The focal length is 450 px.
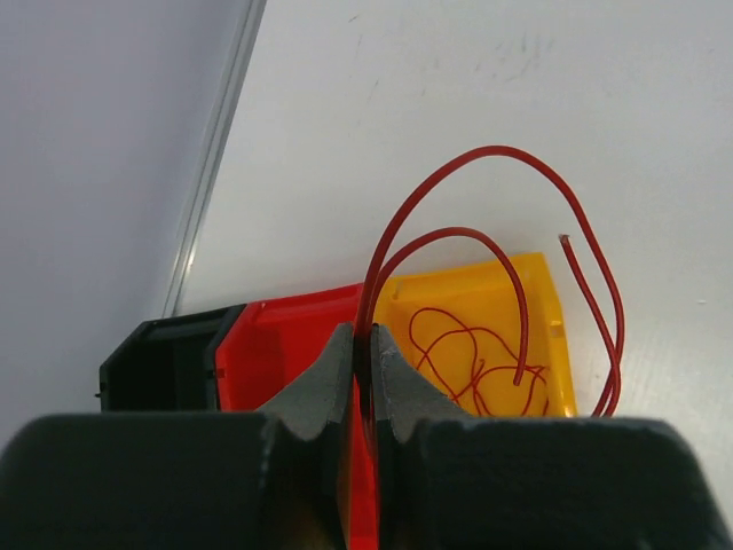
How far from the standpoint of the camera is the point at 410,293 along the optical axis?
1.115ft

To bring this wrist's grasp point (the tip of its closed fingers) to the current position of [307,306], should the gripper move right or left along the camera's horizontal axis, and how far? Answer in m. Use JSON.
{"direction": "left", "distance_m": 0.048}

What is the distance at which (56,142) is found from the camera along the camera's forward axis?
1.206ft

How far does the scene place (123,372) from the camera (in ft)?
1.243

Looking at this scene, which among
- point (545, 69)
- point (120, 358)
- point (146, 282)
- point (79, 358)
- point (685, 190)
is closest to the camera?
point (685, 190)

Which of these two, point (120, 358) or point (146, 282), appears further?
point (146, 282)

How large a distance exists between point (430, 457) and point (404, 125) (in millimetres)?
385

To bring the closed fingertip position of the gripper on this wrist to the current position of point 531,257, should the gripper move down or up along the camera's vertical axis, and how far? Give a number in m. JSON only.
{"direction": "up", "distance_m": 0.037}

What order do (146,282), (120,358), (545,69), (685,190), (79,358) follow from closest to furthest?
(685,190), (545,69), (120,358), (79,358), (146,282)

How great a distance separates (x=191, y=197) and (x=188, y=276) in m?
0.094

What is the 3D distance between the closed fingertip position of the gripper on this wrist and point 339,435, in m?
0.081

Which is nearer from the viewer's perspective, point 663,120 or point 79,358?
point 663,120

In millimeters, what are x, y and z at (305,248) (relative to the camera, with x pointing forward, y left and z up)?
(416, 57, 34)

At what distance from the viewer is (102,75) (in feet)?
1.266

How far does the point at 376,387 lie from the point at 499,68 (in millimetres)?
348

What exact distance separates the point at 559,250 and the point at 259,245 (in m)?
0.268

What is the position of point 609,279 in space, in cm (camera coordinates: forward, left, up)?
(31.8, -17.3, 0.4)

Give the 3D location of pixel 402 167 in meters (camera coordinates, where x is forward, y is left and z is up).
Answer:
(0.385, -0.030, 0.100)

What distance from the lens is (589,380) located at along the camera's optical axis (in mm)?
317

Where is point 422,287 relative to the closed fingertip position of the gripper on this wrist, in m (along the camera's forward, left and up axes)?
(0.189, -0.043, 0.016)

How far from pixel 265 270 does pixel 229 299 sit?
0.047 m

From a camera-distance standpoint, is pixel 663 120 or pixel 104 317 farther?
pixel 104 317

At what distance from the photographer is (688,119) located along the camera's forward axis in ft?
1.009

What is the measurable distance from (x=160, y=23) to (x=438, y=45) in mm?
264

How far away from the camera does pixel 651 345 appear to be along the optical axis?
0.304 metres

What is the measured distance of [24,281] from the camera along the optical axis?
37.3 cm

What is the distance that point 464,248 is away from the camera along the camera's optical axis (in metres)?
0.359
